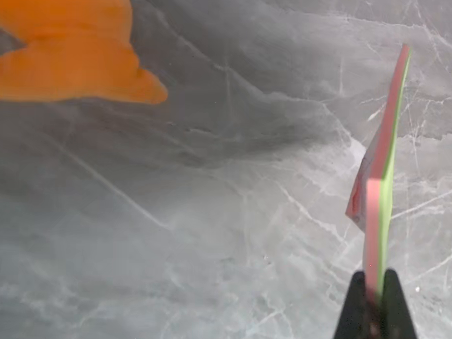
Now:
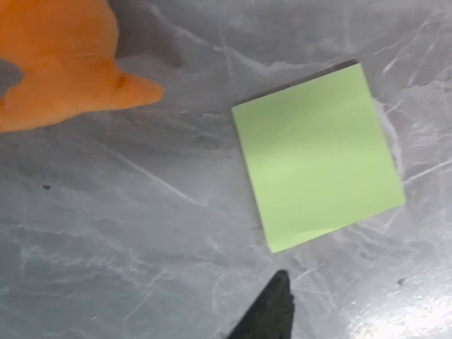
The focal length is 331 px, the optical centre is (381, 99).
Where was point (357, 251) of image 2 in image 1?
[326, 292]
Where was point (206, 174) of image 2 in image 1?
[180, 193]
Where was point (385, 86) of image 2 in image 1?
[368, 132]
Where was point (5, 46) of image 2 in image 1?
[14, 8]
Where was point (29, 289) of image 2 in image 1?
out of view
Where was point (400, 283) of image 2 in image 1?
hidden
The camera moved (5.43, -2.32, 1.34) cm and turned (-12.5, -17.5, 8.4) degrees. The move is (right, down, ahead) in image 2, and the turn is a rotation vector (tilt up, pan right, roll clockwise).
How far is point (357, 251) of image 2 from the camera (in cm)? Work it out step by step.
Match in image 1: (326, 292)
Lens distortion: small, but non-square pixels can throw off triangulation
Depth by eye ≈ 18.7 cm
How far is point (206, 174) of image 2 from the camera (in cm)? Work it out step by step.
Match in image 1: (180, 193)
Lens distortion: small, but non-square pixels can throw off triangulation
Depth by eye ≈ 17.9 cm
